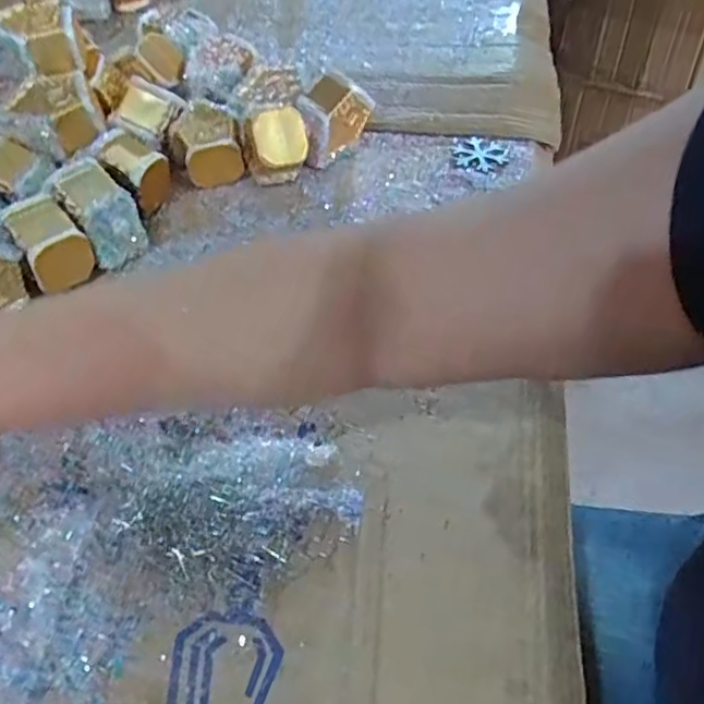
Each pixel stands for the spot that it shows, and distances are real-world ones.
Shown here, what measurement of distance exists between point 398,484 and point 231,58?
0.486 m

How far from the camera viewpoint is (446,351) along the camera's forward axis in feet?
1.026

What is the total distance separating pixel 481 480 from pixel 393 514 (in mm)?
60

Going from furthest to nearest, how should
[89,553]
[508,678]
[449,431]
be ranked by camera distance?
[449,431], [89,553], [508,678]

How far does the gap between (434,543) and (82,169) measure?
1.338 feet

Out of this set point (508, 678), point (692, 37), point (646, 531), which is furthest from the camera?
point (692, 37)

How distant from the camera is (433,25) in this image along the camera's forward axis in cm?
79.1

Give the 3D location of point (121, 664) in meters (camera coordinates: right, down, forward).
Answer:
(-0.122, 0.165, 0.356)

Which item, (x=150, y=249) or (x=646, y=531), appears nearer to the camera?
(x=646, y=531)

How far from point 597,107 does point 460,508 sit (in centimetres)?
98.1

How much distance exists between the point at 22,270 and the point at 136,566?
0.878 feet

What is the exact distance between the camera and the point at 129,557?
1.291 ft

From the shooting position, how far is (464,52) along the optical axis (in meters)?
0.755

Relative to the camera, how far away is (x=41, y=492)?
430 mm

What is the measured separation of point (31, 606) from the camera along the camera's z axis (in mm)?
376

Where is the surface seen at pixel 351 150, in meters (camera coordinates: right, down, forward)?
(0.000, -0.198, 0.660)

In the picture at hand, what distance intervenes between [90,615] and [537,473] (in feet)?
0.909

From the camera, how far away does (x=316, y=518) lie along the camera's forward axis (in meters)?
0.405

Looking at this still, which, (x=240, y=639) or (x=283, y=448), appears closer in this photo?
(x=240, y=639)

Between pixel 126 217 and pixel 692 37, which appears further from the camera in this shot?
pixel 692 37

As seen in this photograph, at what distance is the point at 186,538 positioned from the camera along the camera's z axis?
1.306ft

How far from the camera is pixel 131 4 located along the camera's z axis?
3.026 feet

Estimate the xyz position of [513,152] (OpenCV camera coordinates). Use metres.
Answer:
(0.158, -0.195, 0.651)
